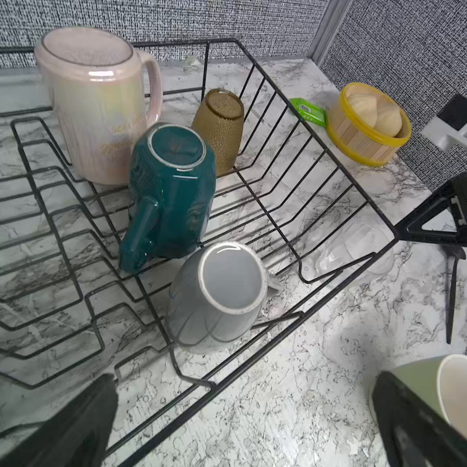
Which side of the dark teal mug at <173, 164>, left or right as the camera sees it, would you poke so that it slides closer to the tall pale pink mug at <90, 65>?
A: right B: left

A: right

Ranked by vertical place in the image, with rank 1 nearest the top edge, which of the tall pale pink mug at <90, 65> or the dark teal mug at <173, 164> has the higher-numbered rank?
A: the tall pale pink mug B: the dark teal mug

B: the dark teal mug

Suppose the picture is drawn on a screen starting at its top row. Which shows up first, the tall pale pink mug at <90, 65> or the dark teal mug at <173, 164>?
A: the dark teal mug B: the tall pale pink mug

B: the tall pale pink mug

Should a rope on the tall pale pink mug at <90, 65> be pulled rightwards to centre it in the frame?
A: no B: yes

B: yes

